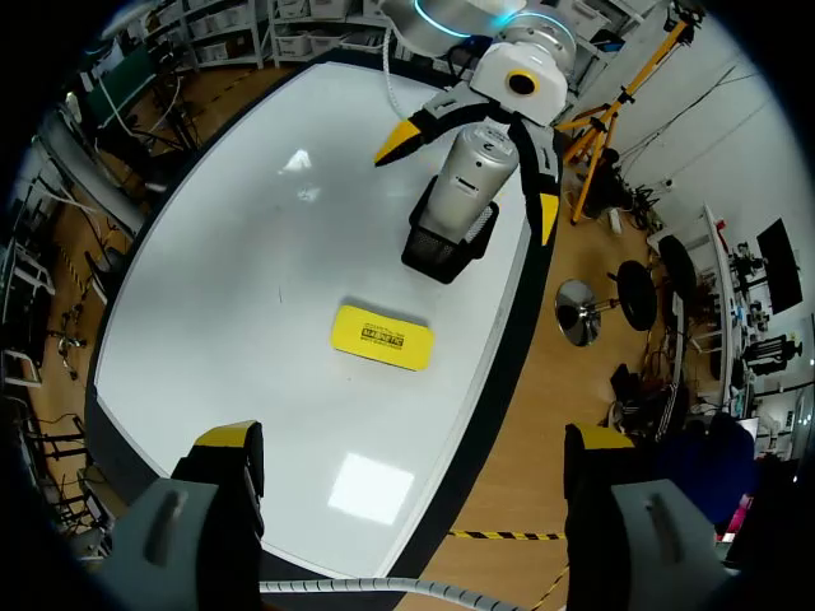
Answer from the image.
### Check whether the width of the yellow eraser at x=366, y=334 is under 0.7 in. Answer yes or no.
No

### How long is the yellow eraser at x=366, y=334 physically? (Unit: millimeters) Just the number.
109

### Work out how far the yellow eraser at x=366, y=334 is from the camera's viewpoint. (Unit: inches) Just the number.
11.1

